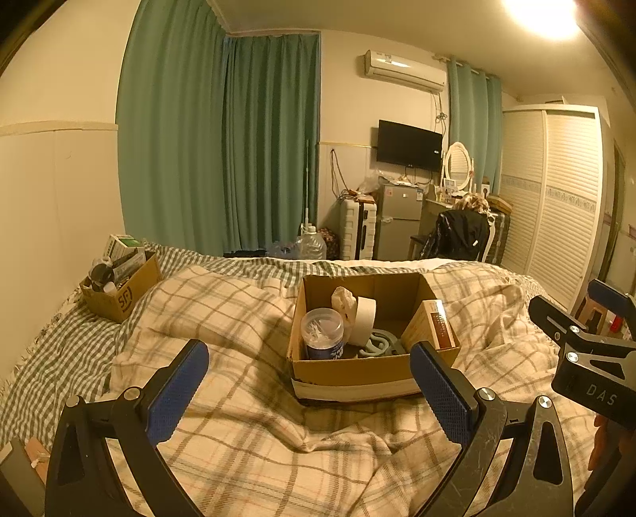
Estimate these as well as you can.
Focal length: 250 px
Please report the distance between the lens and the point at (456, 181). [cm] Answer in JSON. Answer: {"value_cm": 215.7}
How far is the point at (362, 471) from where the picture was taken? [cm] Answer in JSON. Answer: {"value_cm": 19.5}
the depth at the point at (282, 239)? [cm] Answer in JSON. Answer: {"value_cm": 246.8}
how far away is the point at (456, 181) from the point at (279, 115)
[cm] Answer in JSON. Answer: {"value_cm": 194.4}
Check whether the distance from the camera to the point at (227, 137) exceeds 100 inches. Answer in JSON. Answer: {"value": false}
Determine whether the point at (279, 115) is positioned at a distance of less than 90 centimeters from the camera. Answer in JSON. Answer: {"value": false}
